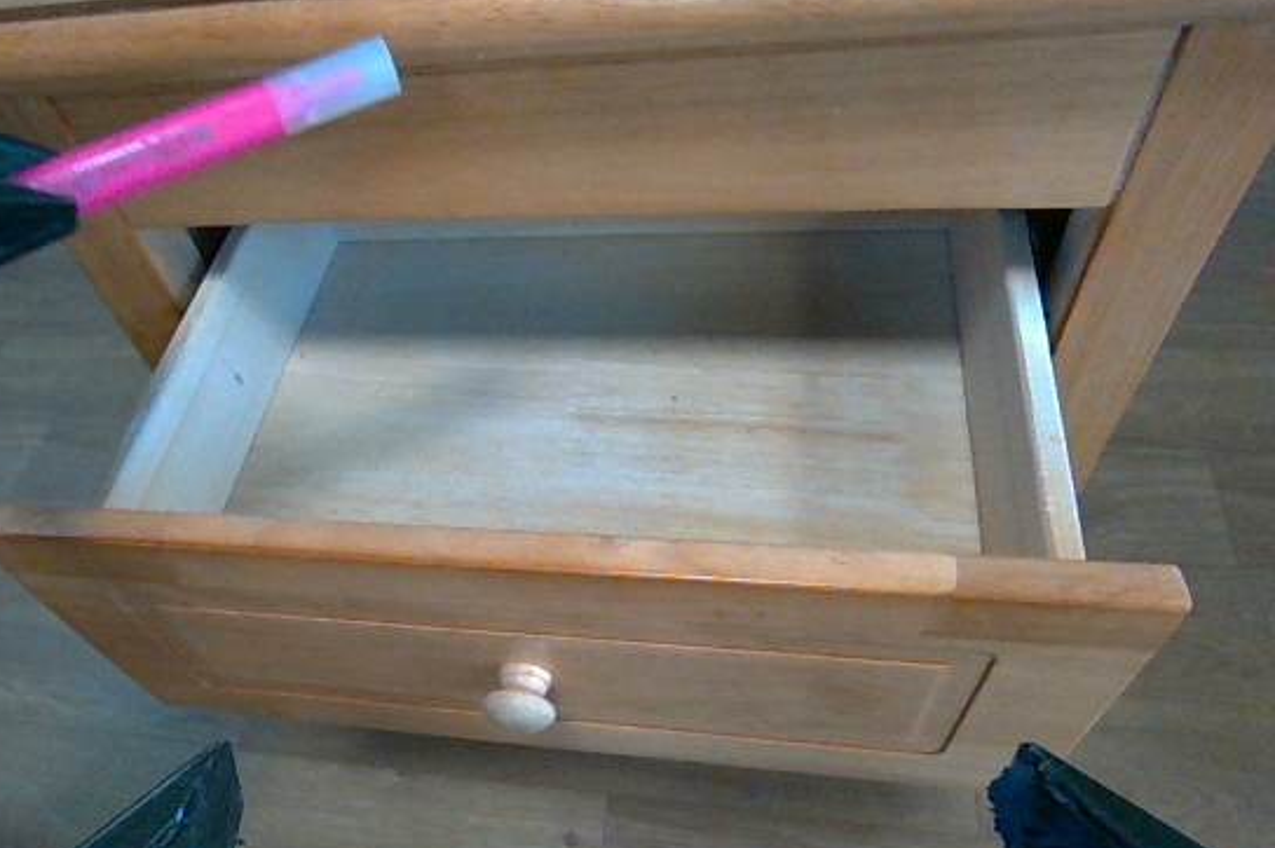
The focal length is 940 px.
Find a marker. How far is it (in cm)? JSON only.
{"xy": [200, 137], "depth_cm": 21.7}
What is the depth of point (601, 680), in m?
0.319
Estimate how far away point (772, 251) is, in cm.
47.1
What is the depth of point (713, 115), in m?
0.301
